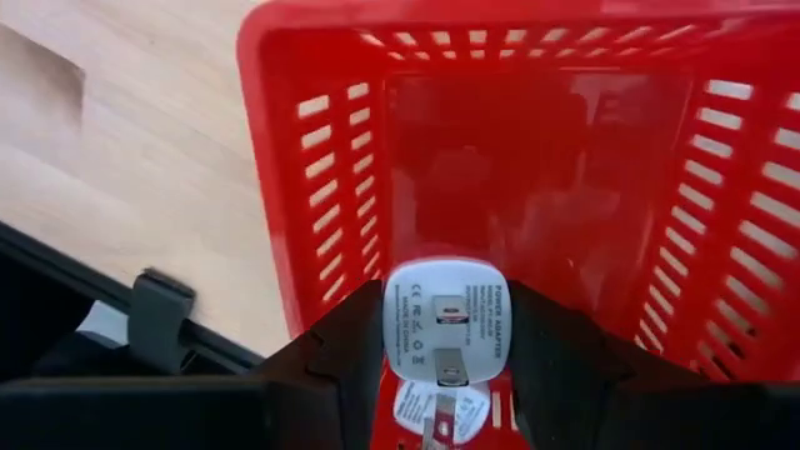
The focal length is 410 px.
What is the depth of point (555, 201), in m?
0.132
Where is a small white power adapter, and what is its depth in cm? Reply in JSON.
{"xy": [445, 295], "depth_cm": 8.7}
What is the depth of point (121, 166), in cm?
15.8
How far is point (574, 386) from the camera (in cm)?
6.8
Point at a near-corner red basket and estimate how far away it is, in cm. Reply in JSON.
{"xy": [554, 138], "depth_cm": 12.3}
